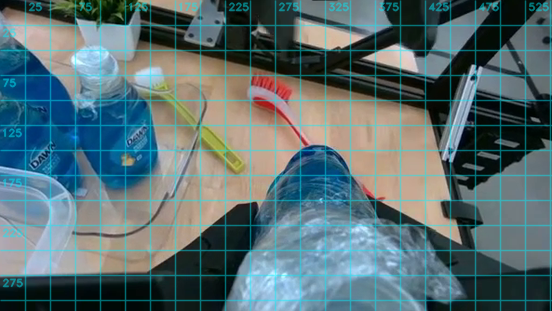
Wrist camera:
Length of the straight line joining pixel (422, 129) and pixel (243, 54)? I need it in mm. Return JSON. {"value_mm": 321}
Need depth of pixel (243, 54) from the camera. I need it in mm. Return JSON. {"value_mm": 488}
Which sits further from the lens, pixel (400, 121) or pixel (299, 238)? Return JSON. {"value": "pixel (400, 121)"}
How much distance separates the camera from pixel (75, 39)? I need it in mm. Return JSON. {"value_mm": 460}
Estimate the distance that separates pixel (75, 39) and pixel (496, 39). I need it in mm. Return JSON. {"value_mm": 620}
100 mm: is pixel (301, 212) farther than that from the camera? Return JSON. {"value": false}
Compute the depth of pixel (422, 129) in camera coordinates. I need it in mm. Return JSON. {"value_mm": 502}
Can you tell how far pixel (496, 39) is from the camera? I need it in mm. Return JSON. {"value_mm": 418}
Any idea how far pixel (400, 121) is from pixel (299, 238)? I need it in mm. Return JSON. {"value_mm": 493}
